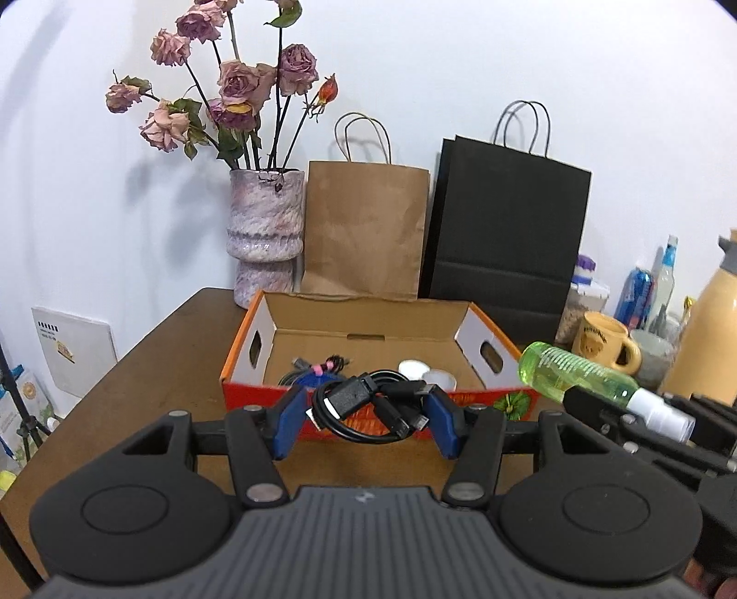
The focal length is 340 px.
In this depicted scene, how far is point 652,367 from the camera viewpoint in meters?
0.440

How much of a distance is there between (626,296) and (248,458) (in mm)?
852

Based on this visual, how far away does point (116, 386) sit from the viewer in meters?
0.340

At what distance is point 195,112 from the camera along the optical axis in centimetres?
45.3

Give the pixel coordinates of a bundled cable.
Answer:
(313, 369)

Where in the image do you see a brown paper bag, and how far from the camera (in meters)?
[365, 230], 0.566 meters

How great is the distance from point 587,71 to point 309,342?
2.504 ft

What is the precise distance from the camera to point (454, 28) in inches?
18.41

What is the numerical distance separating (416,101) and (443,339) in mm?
424

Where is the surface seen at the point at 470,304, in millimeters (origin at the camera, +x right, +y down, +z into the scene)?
(165, -5, 533)

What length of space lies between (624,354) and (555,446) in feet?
1.944

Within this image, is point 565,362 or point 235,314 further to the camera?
point 235,314

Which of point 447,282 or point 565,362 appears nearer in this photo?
point 565,362

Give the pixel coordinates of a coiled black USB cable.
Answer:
[368,407]

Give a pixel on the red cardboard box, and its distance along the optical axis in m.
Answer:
(258, 331), 0.428 m

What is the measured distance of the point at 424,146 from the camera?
567 millimetres

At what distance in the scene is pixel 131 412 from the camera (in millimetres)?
309

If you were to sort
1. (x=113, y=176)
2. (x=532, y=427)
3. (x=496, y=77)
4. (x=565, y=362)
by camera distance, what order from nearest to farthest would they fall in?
(x=532, y=427), (x=565, y=362), (x=496, y=77), (x=113, y=176)

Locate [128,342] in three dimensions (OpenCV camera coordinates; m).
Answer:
(-0.643, 0.092, 0.764)

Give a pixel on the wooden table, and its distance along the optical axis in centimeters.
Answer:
[151,369], 38.7 centimeters

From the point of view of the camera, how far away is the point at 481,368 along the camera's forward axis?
0.463 meters

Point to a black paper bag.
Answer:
(506,230)

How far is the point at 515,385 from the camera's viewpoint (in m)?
0.381
